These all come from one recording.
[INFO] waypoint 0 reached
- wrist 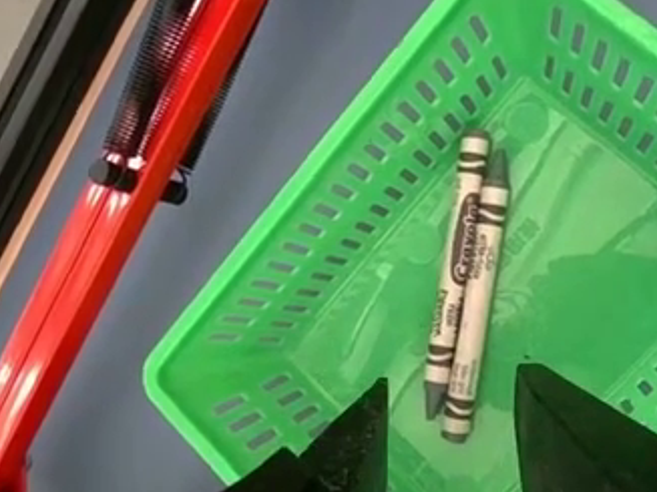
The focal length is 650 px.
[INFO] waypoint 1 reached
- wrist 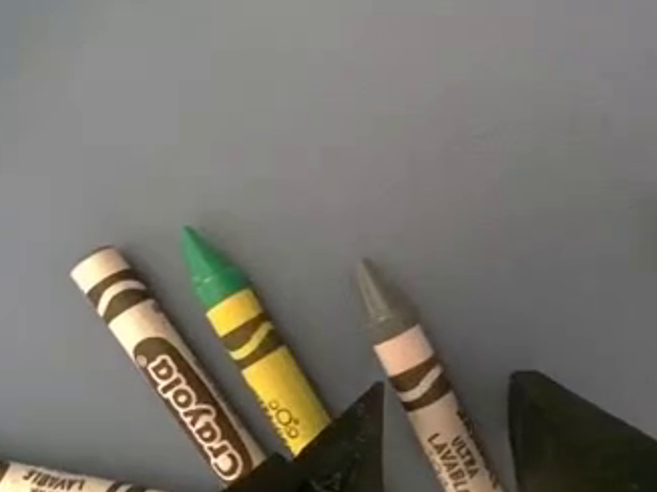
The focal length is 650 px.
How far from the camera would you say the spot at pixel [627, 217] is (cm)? That's 9.6 cm.
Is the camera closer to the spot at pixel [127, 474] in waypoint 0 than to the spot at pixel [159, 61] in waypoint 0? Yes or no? no
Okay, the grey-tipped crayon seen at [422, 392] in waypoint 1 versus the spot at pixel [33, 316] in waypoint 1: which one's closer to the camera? It's the grey-tipped crayon seen at [422, 392] in waypoint 1.
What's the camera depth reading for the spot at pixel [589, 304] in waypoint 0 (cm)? 19.3 cm.
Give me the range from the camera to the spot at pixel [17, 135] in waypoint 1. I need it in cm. About 11.8 cm from the camera.
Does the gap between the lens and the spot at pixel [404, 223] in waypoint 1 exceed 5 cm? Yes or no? yes
